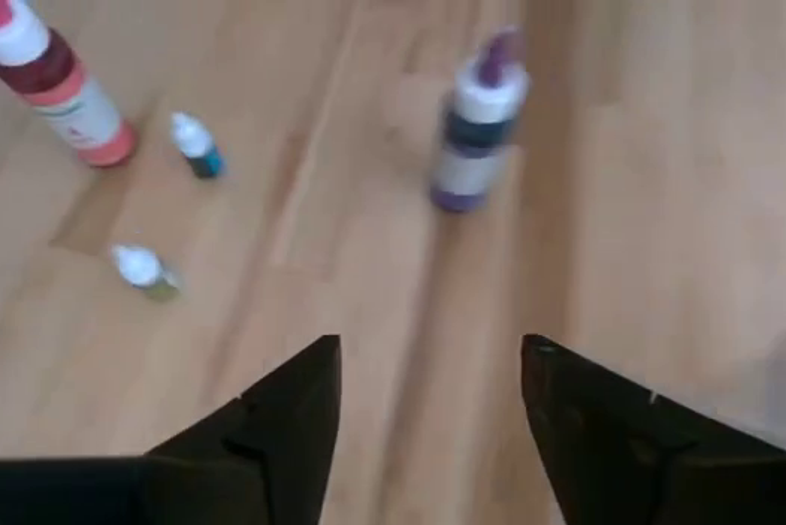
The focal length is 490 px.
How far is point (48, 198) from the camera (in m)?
0.284
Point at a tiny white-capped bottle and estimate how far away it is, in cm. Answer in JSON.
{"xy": [197, 148], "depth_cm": 26.5}
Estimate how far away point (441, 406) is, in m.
0.251
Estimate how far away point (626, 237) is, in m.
0.287
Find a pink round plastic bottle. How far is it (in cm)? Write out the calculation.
Position in the image: (35, 62)
Opposite edges: (27, 100), (74, 53)
Size in pixels = sqrt((74 - 27)**2 + (100 - 53)**2) = 66 px
Real size ~ 3.2 cm
Depth = focal length * real size / size in pixels = 490 * 3.2 / 66 = 23.8 cm
